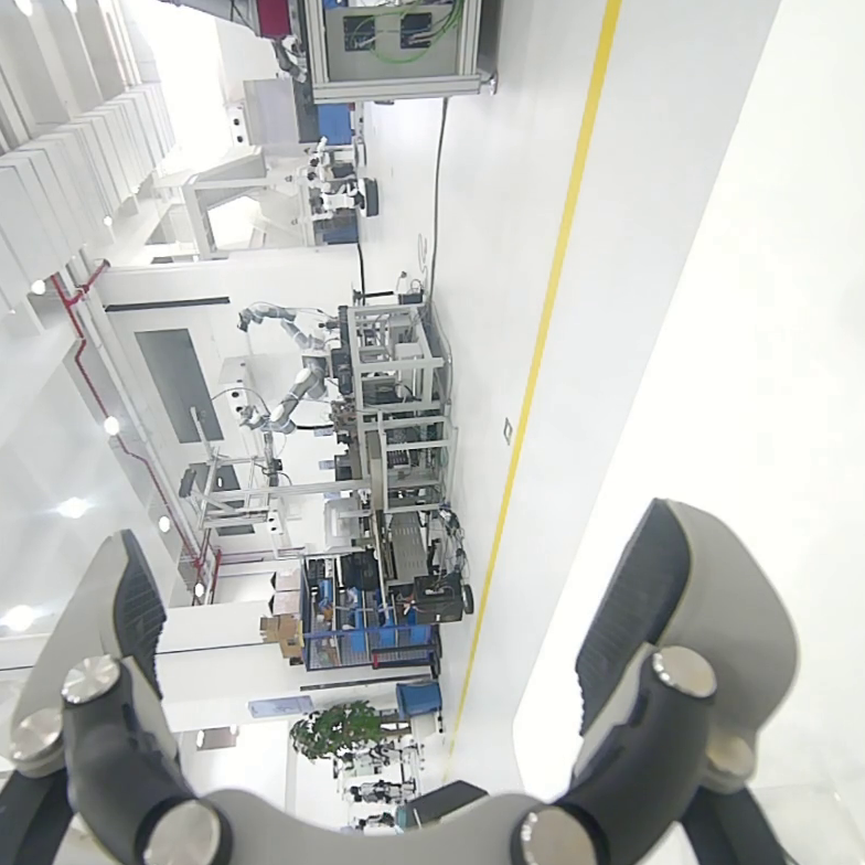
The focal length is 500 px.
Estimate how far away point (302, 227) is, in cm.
597.3
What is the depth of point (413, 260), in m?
4.79
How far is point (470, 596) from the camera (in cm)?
408.4
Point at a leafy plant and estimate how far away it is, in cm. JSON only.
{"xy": [350, 724], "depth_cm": 564.6}
